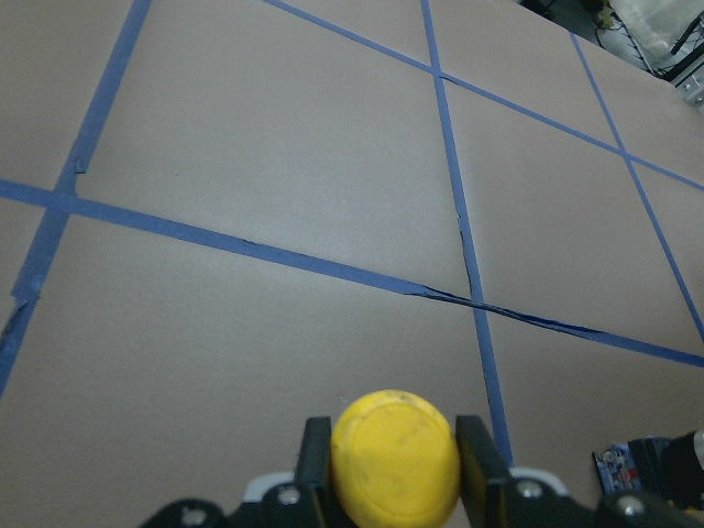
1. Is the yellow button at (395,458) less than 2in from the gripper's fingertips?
yes
